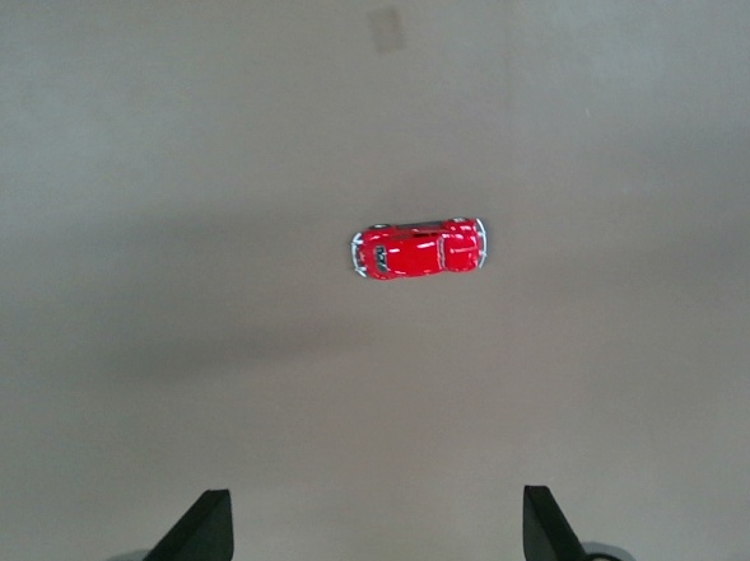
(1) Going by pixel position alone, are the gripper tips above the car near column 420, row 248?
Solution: No.
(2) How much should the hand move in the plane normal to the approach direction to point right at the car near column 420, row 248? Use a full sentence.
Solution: In the plane perpendicular to the gripper's axis, the tool must move to align with the car near column 420, row 248 by 18 mm to the right and 92 mm up.
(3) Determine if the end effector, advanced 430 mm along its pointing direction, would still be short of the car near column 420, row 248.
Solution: no
